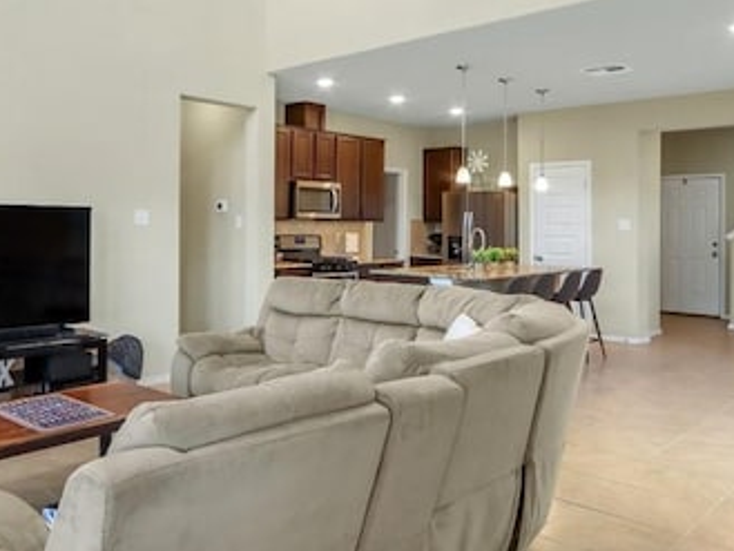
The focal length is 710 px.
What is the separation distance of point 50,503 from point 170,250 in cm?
258

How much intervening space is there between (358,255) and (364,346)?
16.7 ft

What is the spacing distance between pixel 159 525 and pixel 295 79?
5.70 metres

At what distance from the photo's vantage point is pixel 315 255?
25.7ft

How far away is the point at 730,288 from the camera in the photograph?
8885mm

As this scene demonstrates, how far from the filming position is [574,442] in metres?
4.25

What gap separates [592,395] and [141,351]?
330 cm

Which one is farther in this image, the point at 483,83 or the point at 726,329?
the point at 726,329

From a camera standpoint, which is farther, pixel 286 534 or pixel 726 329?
pixel 726 329

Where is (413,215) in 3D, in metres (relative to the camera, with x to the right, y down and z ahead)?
(0.65, -0.88, 10.08)

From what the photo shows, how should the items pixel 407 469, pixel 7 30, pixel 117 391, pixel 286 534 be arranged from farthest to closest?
1. pixel 7 30
2. pixel 117 391
3. pixel 407 469
4. pixel 286 534

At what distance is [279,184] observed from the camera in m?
7.49

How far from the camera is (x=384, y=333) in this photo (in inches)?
157

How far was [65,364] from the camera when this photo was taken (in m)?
4.38

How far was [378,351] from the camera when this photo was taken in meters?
2.03

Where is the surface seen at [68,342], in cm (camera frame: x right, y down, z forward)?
(-188, 41, 440)

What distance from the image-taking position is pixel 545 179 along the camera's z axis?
7555 millimetres

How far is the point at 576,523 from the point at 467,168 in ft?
15.0

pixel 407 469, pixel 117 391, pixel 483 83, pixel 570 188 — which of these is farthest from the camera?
pixel 570 188

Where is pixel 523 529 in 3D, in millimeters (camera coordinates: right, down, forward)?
(546, 891, 2612)

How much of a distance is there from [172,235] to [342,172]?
3.12 m

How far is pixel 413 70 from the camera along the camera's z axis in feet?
19.8
